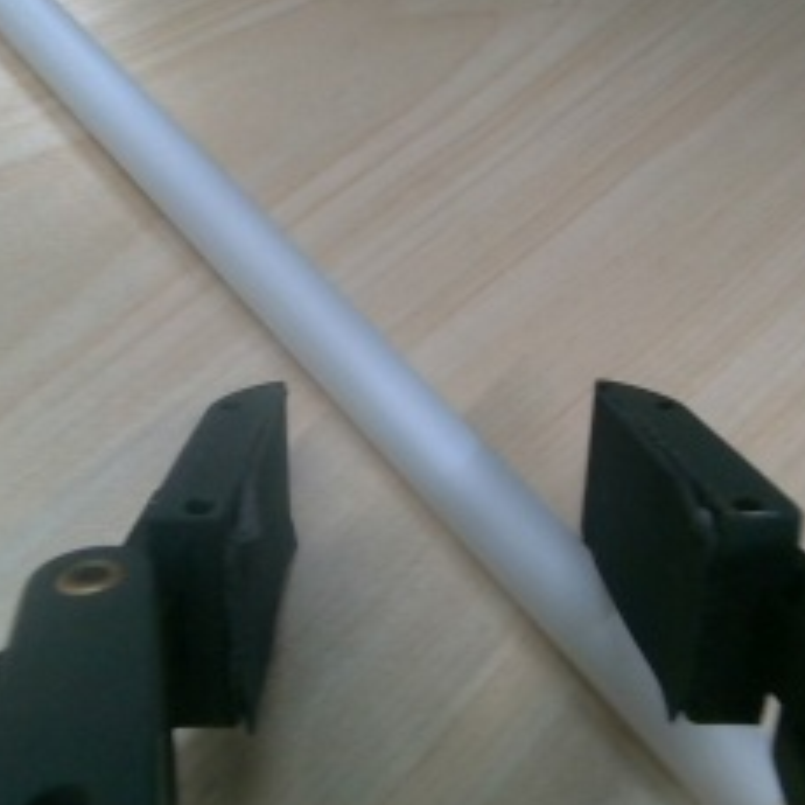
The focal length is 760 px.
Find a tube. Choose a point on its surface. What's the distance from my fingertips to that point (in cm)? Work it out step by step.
Where the fingertips would meet: pixel (432, 446), depth ≈ 11.4 cm
Tube: pixel (327, 334), depth ≈ 12.2 cm
Ahead = object depth − fingertip depth = 12.2 − 11.4 = 0.8 cm
Right of the fingertips ≈ -1.6 cm
Down from the fingertips ≈ -1.7 cm
Total distance = √(ahead² + right² + down²) = √(0.8² + (-1.6)² + (-1.7)²) = 2.5 cm
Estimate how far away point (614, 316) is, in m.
0.135
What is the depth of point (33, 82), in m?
0.142
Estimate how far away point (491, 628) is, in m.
0.108
